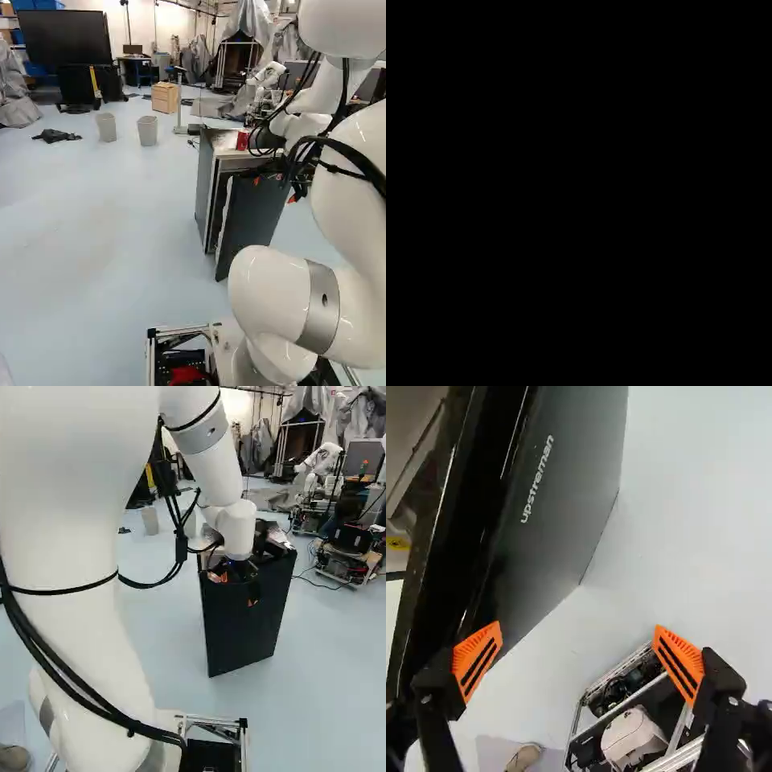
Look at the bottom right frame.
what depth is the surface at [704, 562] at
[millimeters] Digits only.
833
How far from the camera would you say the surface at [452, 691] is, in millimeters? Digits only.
109
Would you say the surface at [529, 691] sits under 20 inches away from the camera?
No
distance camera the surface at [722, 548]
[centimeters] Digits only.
81.6
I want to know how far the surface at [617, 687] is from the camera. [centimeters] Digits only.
83.5
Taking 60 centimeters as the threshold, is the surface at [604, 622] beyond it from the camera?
Yes
